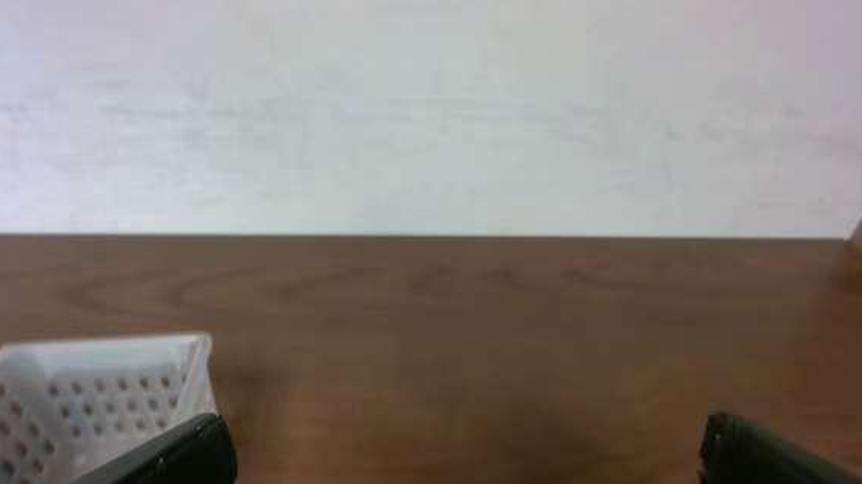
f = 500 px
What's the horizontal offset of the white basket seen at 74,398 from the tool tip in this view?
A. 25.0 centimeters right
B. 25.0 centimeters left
B.
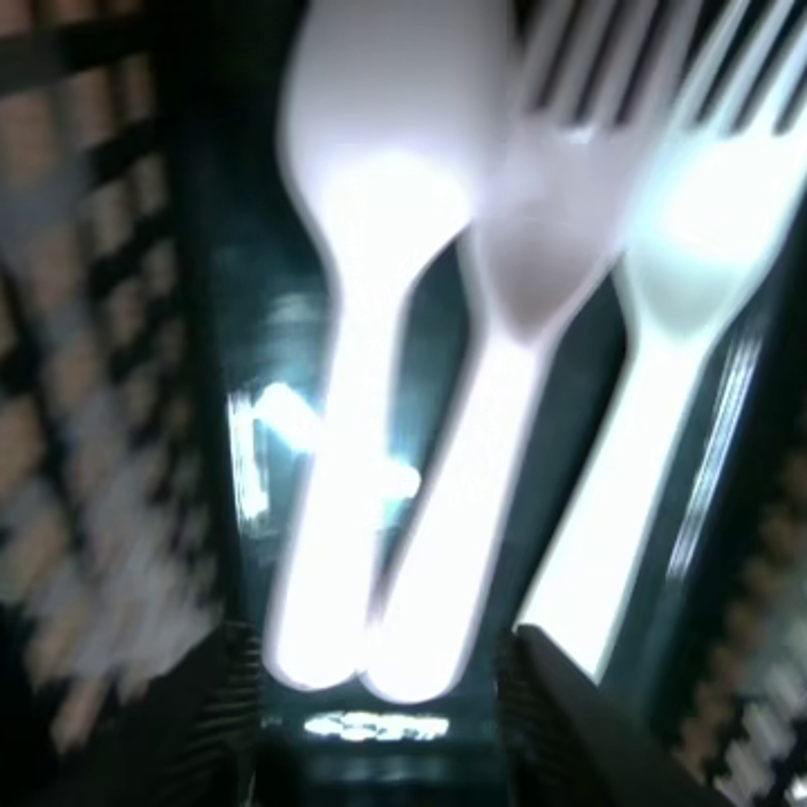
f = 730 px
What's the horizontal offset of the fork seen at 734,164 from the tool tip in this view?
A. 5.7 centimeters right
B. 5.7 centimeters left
A.
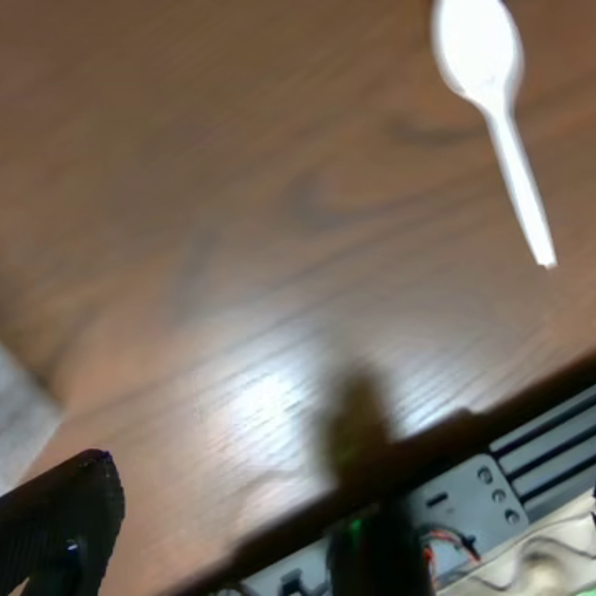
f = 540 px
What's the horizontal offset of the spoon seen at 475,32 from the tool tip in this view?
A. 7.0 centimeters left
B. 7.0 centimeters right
B.
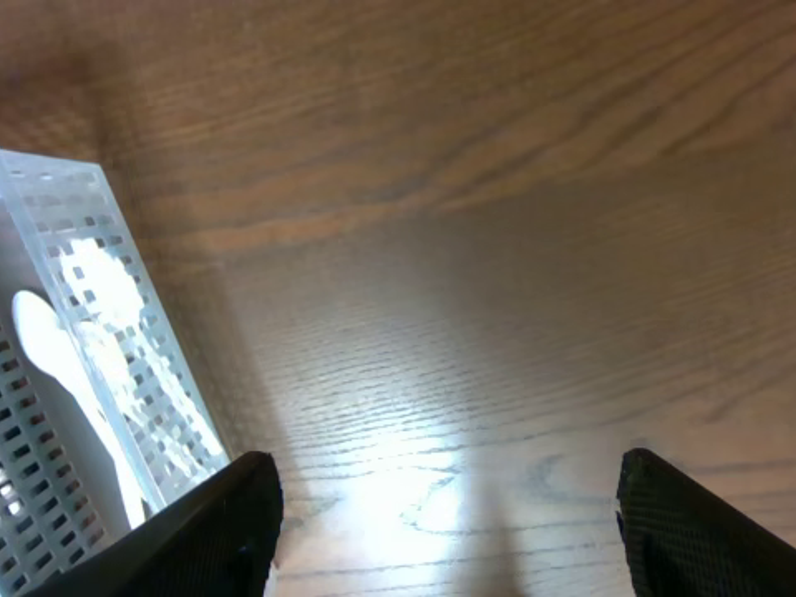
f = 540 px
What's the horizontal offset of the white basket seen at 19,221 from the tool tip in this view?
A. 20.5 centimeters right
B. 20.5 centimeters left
B.
